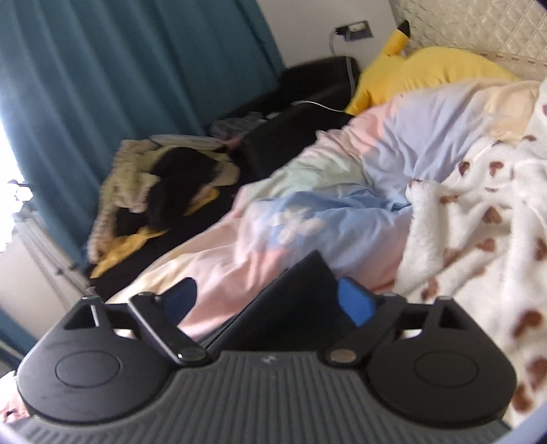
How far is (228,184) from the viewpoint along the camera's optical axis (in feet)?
3.33

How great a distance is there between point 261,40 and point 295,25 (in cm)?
28.8

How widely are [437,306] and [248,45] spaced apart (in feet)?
5.50

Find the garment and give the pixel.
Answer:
(301, 307)

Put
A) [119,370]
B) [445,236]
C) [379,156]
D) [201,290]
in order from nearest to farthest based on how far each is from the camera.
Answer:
[119,370]
[445,236]
[201,290]
[379,156]

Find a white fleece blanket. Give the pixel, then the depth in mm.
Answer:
(479, 239), 186 mm

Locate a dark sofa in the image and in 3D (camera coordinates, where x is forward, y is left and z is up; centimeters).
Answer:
(290, 134), at (85.5, -7.5, 30.7)

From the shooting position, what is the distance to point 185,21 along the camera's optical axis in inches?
41.41

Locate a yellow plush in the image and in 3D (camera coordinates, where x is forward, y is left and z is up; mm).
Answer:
(427, 75), at (363, -308, 284)

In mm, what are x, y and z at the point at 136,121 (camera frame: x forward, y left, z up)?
(1167, 716, 540)

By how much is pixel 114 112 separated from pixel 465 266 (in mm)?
1484

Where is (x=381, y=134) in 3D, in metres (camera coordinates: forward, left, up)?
(0.418, -0.206, 0.162)

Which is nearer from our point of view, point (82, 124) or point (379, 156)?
point (379, 156)

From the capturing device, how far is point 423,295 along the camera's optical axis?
195mm

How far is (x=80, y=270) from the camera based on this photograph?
100.6cm

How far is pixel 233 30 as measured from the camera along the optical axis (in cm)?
121.3

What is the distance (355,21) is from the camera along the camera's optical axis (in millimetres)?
826

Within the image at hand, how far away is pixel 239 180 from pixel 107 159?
0.79 meters

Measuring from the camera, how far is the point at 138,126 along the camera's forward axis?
1184mm

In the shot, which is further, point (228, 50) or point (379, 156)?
point (228, 50)

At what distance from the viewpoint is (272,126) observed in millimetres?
848
